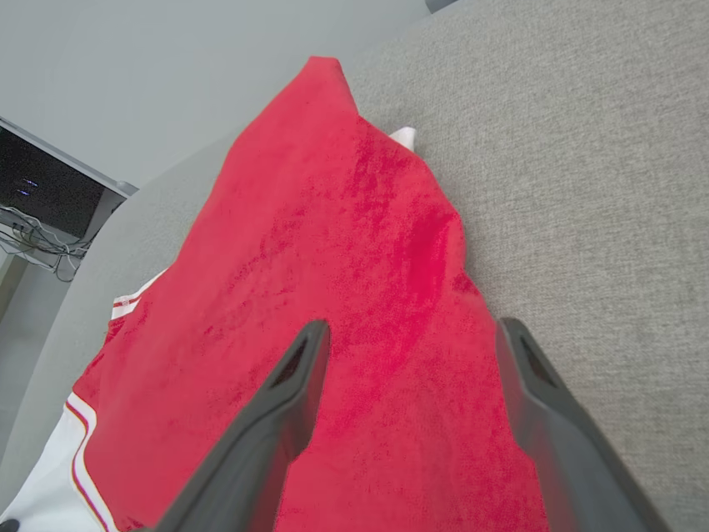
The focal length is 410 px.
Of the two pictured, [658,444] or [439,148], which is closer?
[658,444]

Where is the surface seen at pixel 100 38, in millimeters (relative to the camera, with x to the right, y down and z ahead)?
(-442, -397, 789)

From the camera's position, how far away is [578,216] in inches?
6.08

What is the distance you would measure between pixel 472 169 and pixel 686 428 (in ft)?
0.469

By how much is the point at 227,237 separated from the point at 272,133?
0.062 m

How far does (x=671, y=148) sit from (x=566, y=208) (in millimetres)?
43

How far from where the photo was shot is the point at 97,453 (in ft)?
0.882

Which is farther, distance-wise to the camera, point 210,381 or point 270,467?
point 210,381

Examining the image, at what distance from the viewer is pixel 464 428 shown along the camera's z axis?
5.45 inches

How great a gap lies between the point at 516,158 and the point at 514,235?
0.043 meters

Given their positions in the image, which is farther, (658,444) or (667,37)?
(667,37)

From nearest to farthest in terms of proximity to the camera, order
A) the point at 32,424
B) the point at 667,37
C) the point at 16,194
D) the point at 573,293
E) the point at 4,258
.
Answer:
the point at 573,293 → the point at 667,37 → the point at 32,424 → the point at 16,194 → the point at 4,258

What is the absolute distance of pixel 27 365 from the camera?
1.915m

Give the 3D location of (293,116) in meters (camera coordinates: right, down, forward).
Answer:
(-0.032, -0.079, 0.229)

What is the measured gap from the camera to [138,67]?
0.833 meters

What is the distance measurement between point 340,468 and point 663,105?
0.196m

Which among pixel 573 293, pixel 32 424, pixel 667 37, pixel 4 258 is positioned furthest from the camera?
pixel 4 258

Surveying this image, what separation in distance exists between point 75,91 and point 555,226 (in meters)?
1.045

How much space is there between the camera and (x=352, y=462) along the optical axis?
160 millimetres

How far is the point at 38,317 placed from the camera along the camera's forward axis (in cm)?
212.6

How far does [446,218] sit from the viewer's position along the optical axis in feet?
0.602

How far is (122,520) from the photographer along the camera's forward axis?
24.7 centimetres

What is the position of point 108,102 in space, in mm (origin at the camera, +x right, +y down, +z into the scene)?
(-503, -334, 927)
